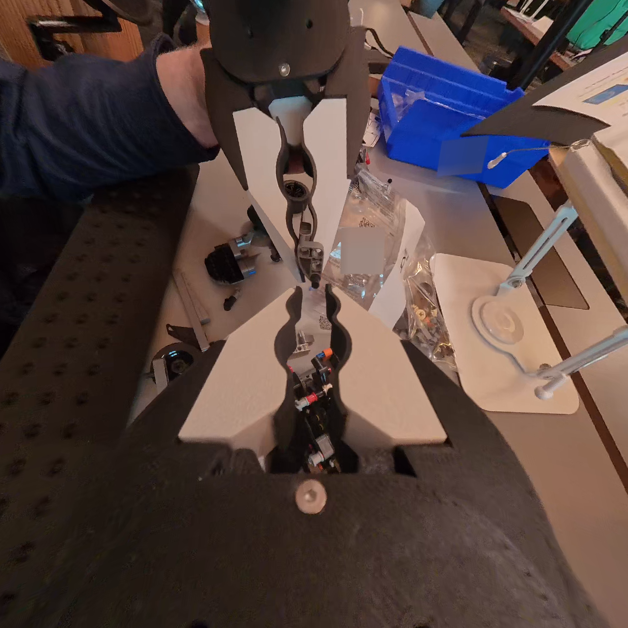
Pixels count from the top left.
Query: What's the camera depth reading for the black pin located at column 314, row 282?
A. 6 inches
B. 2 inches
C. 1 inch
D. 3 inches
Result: A.
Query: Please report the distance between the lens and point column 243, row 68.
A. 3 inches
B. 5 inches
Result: B.
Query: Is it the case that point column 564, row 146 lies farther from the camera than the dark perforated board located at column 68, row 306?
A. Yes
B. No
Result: A.
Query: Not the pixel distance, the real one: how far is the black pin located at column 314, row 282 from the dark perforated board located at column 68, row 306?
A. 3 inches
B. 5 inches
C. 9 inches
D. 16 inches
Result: C.
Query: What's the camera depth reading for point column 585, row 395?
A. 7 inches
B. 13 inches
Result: B.
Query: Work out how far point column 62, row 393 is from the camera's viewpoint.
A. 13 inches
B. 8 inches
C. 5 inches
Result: B.
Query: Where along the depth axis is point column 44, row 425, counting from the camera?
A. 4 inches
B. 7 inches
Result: B.
